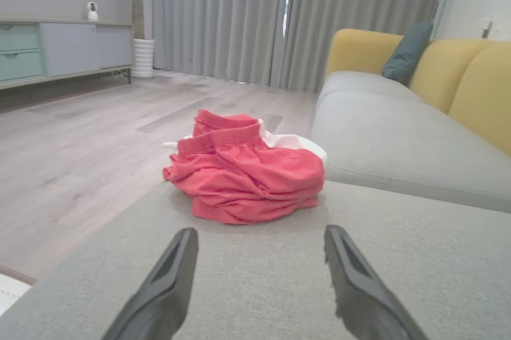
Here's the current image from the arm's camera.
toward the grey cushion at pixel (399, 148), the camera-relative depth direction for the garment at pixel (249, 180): farther
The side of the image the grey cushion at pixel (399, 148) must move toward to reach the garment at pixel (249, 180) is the left.
